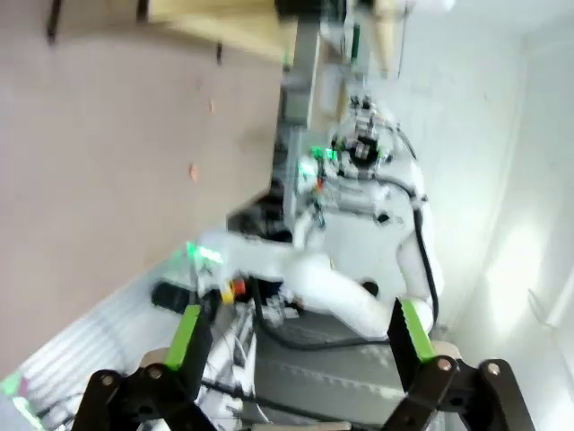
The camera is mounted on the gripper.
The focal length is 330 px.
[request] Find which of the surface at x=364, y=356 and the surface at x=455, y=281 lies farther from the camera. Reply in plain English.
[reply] The surface at x=455, y=281 is more distant.
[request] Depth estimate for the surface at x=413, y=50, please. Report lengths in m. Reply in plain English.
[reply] It's roughly 3.07 meters from the lens.
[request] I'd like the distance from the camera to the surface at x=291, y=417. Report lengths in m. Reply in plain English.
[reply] Close to 2.47 meters.
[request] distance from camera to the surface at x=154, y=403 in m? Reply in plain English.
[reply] The surface at x=154, y=403 sits about 0.08 meters away.
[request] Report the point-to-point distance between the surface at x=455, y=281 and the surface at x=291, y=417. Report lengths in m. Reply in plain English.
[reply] Straight line: 2.61 meters.
